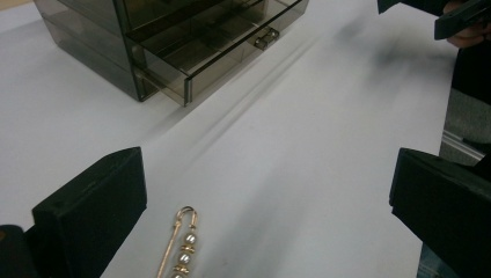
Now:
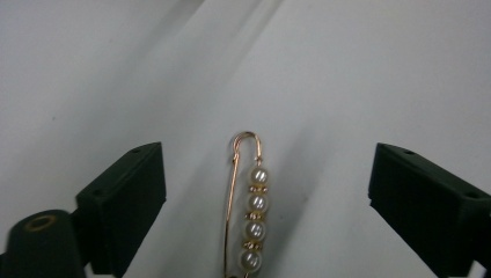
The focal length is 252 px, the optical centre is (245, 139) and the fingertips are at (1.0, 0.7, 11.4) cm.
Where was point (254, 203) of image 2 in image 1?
[182, 258]
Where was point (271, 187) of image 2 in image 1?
[200, 251]
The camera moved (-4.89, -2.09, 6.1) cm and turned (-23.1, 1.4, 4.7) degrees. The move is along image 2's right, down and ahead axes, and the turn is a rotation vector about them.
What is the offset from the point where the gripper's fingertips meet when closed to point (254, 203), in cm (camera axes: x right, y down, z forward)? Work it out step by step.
Same point in image 1: (182, 258)
Lens distortion: small
Without the rotation = (182, 258) rotated by (23.1, -1.4, -4.7) degrees = (187, 153)
Shift in x = 187 - 254 = -67 px
Pixels from centre = 187 - 245 = -58 px
Depth = (focal length × move right - pixels from centre × move ahead) / shift = (252 × (-4.89) - (-58) × 6.1) / (-67) = (-1232.28 - (-353.8)) / (-67) = -878.48 / (-67) = 13.1 cm
Right of the camera = (x - centre x) × depth / focal length = (254 - 245) × 13.1 / 252 = 0.5 cm
Down from the camera = (y - centre y) × depth / focal length = (203 - 139) × 13.1 / 252 = 3.3 cm
Offset = (right, down, depth) - fingertips = (0.5, 3.3, 13.1) - (1.0, 0.7, 11.4) = (-0.5, 2.6, 1.7) cm
If I closed now, would that point be between the fingertips? no
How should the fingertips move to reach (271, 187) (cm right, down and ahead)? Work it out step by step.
Same point in image 1: (200, 251)
Lens distortion: small
Without the rotation = (200, 251) rotated by (23.1, -1.4, -4.7) degrees = (202, 146)
Shift in x = 202 - 271 = -69 px
Pixels from centre = 202 - 245 = -43 px
Depth = (focal length × move right - pixels from centre × move ahead) / shift = (252 × (-4.89) - (-43) × 6.1) / (-69) = (-1232.28 - (-262.3)) / (-69) = -969.98 / (-69) = 14.1 cm
Right of the camera = (x - centre x) × depth / focal length = (271 - 245) × 14.1 / 252 = 1.5 cm
Down from the camera = (y - centre y) × depth / focal length = (187 - 139) × 14.1 / 252 = 2.7 cm
Offset = (right, down, depth) - fingertips = (1.5, 2.7, 14.1) - (1.0, 0.7, 11.4) = (0.5, 2.0, 2.7) cm
If I closed now, would that point be between the fingertips? no
